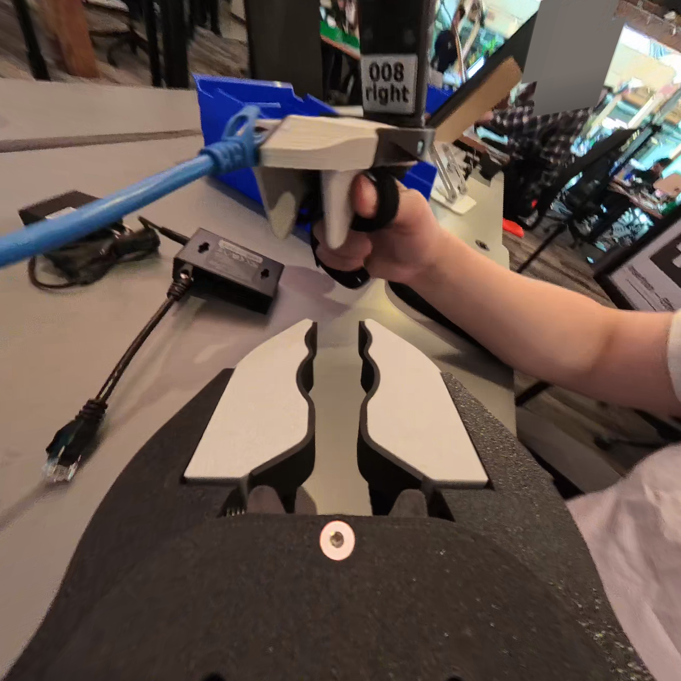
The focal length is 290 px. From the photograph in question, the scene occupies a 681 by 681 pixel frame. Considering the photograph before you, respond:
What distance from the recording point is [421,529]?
0.167ft

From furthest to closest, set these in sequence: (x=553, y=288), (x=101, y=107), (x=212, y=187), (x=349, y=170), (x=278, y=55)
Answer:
(x=278, y=55), (x=101, y=107), (x=212, y=187), (x=553, y=288), (x=349, y=170)

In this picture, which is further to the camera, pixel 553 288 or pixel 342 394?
pixel 553 288

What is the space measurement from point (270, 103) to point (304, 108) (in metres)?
0.063

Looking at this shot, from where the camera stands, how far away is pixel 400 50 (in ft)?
0.576

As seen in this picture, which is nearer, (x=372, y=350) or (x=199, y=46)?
(x=372, y=350)

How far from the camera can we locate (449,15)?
3890 mm

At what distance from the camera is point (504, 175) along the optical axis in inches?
72.11

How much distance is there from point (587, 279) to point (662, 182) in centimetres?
214.4

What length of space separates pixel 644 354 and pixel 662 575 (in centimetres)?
18.0

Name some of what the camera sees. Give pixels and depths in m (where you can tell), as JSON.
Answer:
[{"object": "switch", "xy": [228, 269], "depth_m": 0.245}, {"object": "blue ethernet cord", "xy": [110, 206]}]

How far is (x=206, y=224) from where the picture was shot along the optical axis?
32.5cm

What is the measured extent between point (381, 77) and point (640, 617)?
0.392m

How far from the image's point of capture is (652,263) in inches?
22.21

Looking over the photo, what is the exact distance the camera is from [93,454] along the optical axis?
0.514ft

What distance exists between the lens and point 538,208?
6.341 feet

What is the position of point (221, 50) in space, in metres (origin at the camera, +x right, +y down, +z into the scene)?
(-1.770, -4.331, 4.263)

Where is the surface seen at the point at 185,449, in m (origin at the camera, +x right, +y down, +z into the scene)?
(-0.037, 0.026, 0.068)
